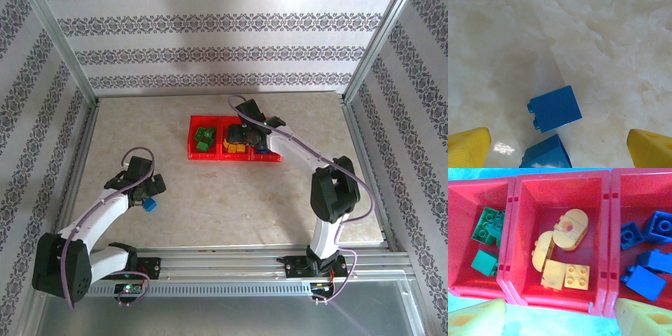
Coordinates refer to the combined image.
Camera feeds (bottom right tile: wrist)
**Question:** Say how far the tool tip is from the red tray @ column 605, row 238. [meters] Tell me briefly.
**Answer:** My estimate: 0.091m.

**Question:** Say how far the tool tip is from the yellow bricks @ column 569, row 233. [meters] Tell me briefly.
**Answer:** My estimate: 0.128m.

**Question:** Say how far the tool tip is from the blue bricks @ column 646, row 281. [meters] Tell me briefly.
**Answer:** My estimate: 0.137m.

